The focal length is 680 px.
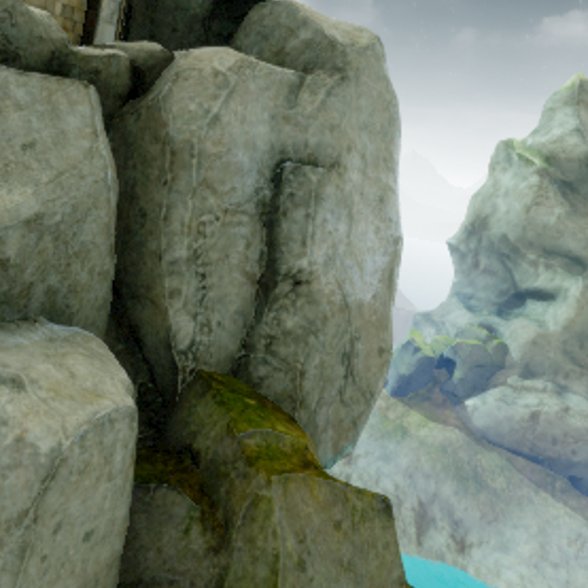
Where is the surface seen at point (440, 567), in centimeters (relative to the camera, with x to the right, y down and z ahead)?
(792, 1520, 4659)

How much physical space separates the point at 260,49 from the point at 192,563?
11.9 m

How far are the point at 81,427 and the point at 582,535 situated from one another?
45174 mm

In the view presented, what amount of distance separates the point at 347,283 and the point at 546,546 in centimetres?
3672

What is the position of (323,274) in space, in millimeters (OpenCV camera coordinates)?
(557, -550, 15510)

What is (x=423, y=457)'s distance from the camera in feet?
167

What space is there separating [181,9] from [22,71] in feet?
28.0

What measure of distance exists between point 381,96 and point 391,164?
5.90 ft

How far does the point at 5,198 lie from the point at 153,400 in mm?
5368

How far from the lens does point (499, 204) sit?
6178cm

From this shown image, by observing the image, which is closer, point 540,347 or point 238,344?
point 238,344

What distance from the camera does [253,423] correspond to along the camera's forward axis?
511 inches

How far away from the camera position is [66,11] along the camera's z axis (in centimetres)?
1515

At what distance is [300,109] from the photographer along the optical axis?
1531cm

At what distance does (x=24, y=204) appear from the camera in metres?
10.4

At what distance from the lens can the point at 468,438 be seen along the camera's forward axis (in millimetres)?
51946

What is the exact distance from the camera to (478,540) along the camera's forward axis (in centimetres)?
4794

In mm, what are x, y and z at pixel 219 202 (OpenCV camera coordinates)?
(-1526, -1886, 13585)

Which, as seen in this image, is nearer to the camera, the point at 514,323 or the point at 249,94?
the point at 249,94

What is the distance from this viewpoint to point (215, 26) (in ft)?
62.2

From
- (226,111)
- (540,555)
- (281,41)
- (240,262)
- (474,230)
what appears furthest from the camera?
(474,230)

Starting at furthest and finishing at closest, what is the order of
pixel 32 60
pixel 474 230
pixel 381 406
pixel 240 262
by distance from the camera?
pixel 474 230 > pixel 381 406 > pixel 240 262 > pixel 32 60

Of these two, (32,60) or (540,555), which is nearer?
(32,60)
